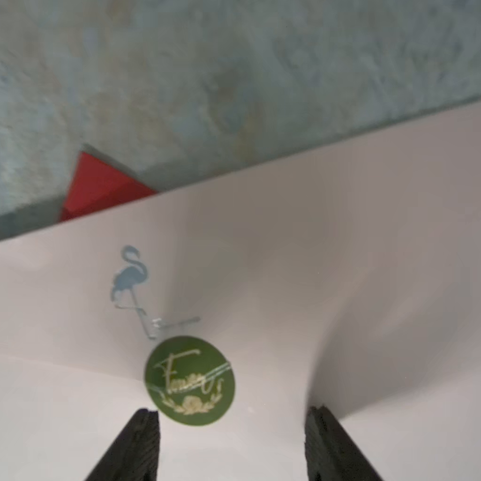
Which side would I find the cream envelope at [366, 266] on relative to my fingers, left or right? right
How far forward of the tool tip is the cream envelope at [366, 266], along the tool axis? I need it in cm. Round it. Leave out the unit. 2
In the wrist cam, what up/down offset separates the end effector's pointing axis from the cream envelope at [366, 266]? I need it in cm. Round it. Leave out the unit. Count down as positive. -4
